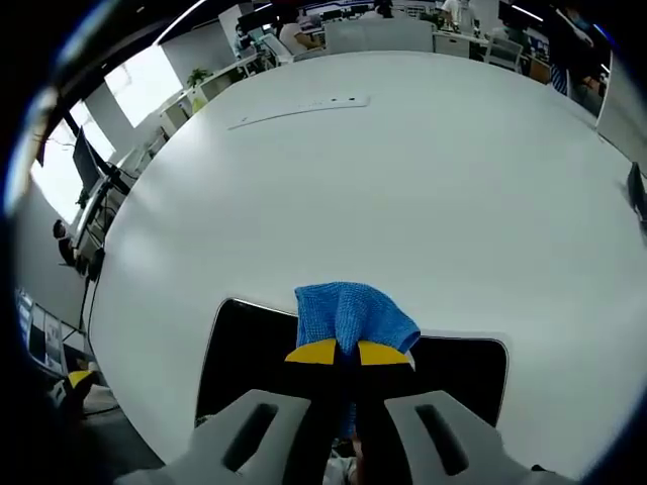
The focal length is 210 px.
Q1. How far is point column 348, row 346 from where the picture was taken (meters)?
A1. 0.103 meters

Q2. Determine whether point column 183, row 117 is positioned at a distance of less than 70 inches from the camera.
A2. No

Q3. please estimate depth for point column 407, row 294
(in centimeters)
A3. 14.3 centimeters

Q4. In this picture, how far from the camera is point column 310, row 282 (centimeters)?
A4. 16.2 centimeters

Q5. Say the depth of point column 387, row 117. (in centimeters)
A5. 26.1 centimeters

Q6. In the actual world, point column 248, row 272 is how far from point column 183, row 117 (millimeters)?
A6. 5507 millimeters

